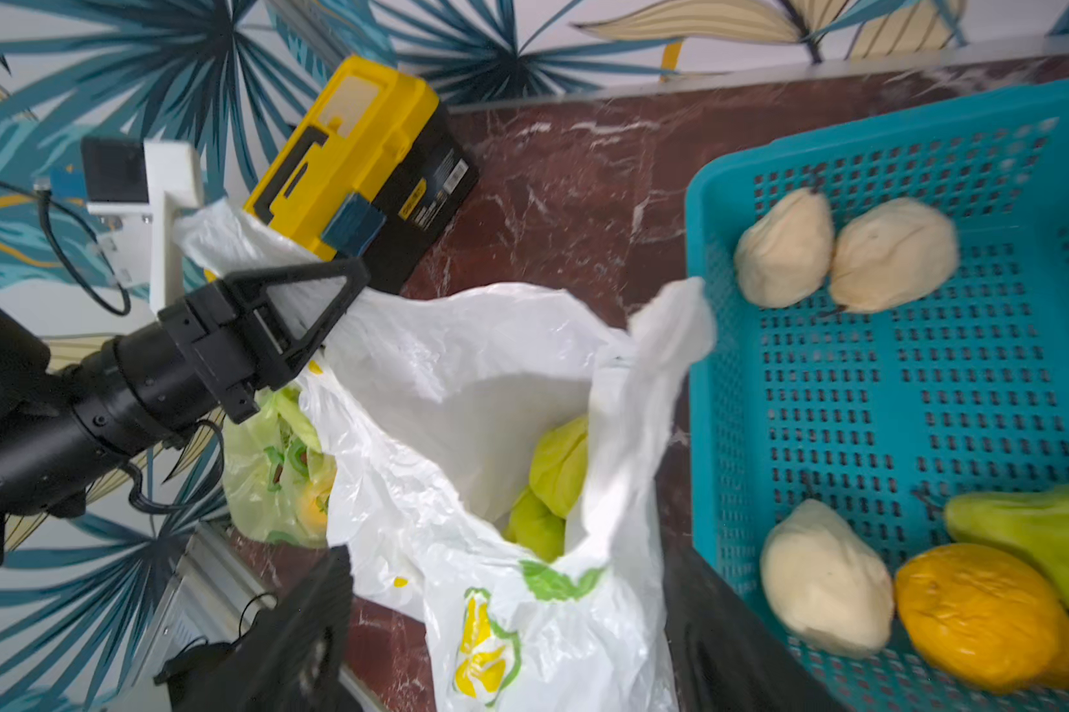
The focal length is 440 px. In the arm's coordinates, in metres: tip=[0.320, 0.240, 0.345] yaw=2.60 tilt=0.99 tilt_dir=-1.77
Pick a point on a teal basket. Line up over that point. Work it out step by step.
Teal basket: at (975, 390)
Where the gripper would land: (690, 550)
Gap right in the picture ≈ 0.207 m
Gap up in the picture ≈ 0.098 m
Picture right, in the arm's axes = (cos(yaw), sin(yaw)) = (cos(2.60), sin(2.60)) = (-0.857, 0.516)
Picture up, in the arm's axes = (-sin(yaw), cos(yaw)) = (-0.516, -0.857)
Move = gap right × picture right + gap up × picture up = 0.207 × (-0.857, 0.516) + 0.098 × (-0.516, -0.857) = (-0.228, 0.023) m
Goal = tip + move = (0.320, 0.240) + (-0.228, 0.023) = (0.092, 0.263) m
Distance to move = √((-0.228)² + 0.023²) = 0.229 m
Lined up to begin with (within 0.02 m)? 0.229 ≥ 0.02, so no
